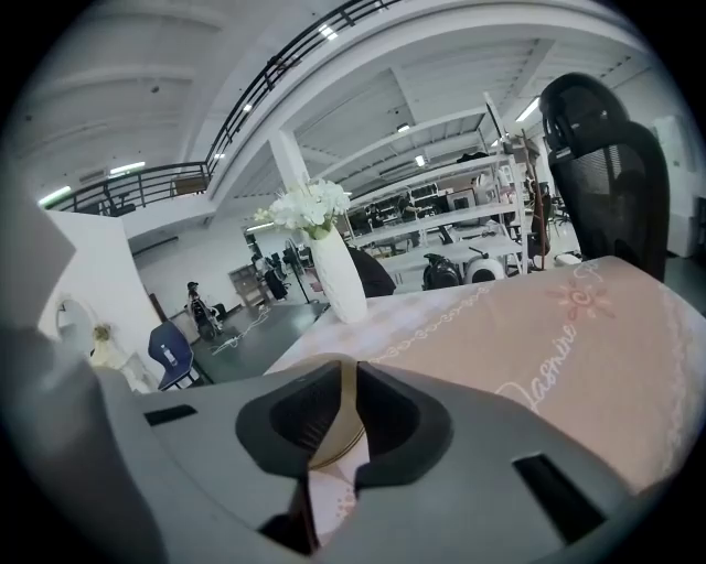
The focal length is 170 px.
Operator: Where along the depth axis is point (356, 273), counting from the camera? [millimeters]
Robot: The depth is 312mm.
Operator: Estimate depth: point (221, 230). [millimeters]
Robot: Somewhere near 3774mm.
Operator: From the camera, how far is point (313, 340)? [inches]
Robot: It's roughly 12.2in from the lens.
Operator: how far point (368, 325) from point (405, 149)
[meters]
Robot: Roughly 1.986m in a straight line.
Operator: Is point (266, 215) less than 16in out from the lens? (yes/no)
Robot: Yes
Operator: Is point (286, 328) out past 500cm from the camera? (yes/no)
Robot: No
